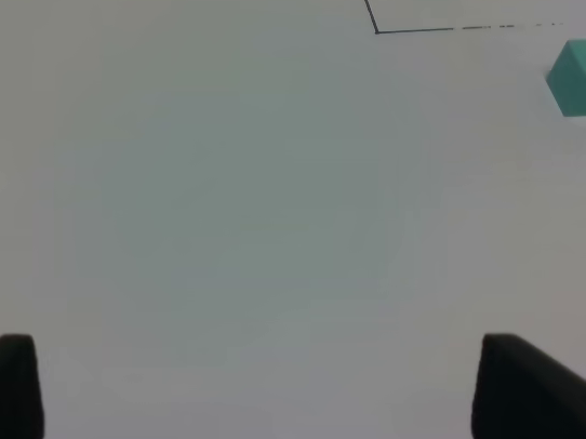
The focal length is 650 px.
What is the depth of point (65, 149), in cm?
44.8
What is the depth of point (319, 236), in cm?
41.3
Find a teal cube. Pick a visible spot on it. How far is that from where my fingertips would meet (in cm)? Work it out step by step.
Where the fingertips would meet: pixel (264, 355), depth ≈ 12.4 cm
Teal cube: pixel (570, 78), depth ≈ 48.7 cm
Ahead = object depth - fingertip depth = 48.7 - 12.4 = 36.3 cm
Right of the fingertips ≈ 23.5 cm
Down from the fingertips ≈ -11.6 cm
Straight-line distance = sqrt(ahead^2 + right^2 + down^2) = sqrt(36.3^2 + 23.5^2 + (-11.6)^2) = 44.8 cm
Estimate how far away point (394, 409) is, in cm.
34.5
